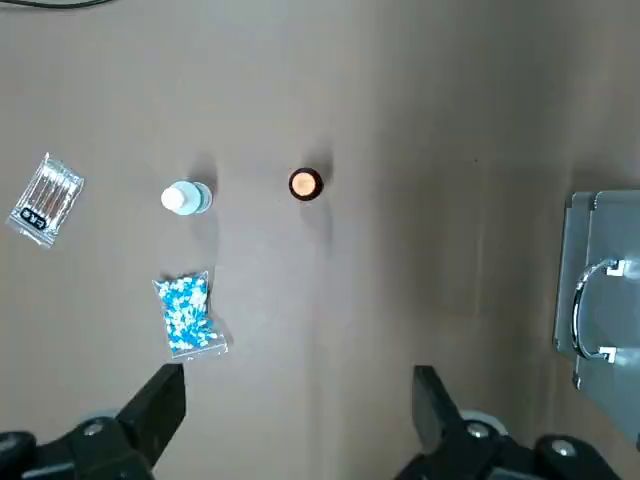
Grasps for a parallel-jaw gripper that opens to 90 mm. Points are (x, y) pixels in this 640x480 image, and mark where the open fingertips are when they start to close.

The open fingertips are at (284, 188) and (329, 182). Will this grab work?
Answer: Yes

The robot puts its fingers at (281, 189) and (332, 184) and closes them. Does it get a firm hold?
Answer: Yes

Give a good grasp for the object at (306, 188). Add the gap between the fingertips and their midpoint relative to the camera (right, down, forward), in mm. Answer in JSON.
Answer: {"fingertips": [[300, 204], [314, 161]], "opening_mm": 61, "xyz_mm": [-20, -84, 526]}

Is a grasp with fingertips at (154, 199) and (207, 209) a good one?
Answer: Yes

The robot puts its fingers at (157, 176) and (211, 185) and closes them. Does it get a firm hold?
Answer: No

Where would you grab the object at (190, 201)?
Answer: [[180, 223], [184, 173]]

